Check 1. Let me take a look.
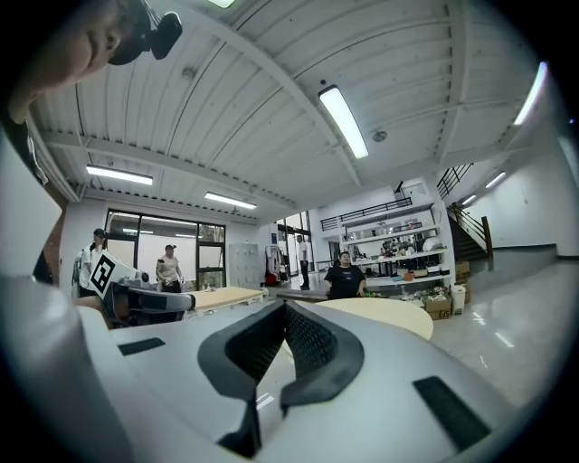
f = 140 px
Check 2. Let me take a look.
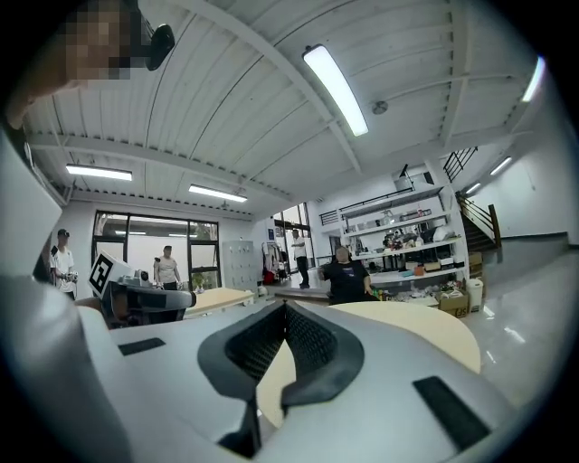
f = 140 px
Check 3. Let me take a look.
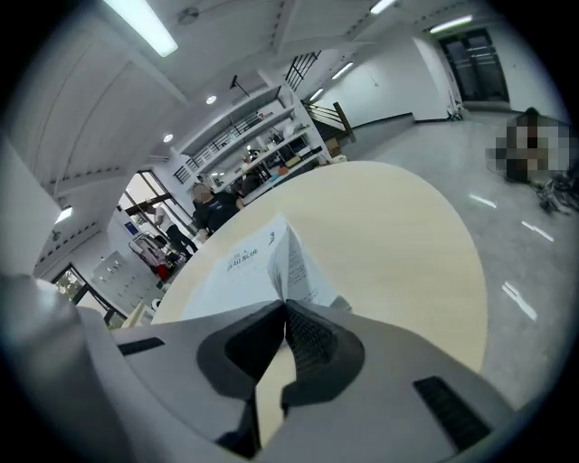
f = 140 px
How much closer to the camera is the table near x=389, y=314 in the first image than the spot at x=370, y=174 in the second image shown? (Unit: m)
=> 1.80 metres
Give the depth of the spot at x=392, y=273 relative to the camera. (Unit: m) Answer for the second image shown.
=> 2.07 metres
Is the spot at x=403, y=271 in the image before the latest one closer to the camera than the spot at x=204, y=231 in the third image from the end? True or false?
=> true
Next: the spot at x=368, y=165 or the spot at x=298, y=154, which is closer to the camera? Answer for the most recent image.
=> the spot at x=368, y=165
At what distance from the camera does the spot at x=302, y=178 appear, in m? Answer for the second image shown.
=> 2.98 metres
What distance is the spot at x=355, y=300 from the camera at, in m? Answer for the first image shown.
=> 1.14 metres
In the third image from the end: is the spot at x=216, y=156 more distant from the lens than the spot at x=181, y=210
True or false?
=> false
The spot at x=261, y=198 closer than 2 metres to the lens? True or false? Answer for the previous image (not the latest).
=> false
